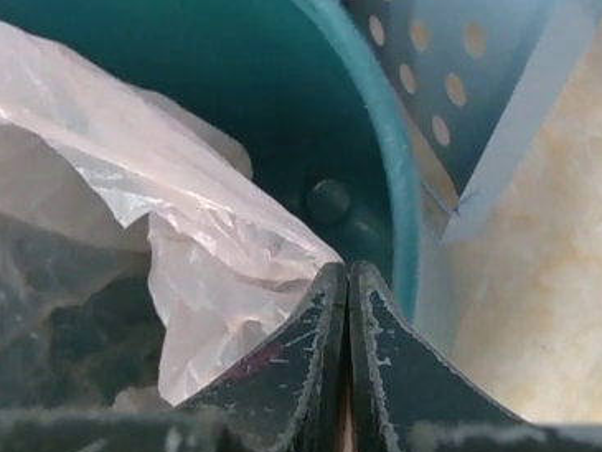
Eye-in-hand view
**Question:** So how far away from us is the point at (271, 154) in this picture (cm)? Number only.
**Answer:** 44.5

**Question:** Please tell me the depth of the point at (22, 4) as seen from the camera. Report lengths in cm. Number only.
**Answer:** 28.2

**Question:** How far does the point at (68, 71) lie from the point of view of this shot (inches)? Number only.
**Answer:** 7.4

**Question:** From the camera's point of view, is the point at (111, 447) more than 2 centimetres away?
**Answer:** Yes.

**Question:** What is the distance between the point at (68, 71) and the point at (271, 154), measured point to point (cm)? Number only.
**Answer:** 26.1

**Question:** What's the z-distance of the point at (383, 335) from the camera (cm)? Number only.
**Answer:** 10.2

